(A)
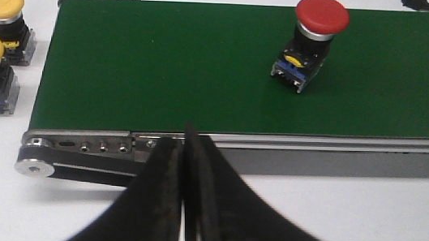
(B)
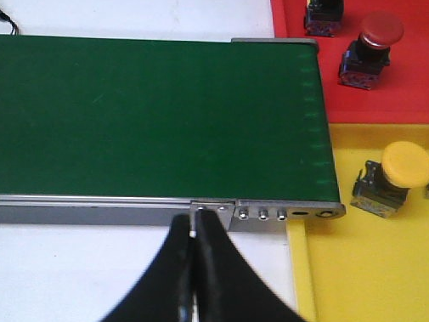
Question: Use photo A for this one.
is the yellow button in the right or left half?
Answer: left

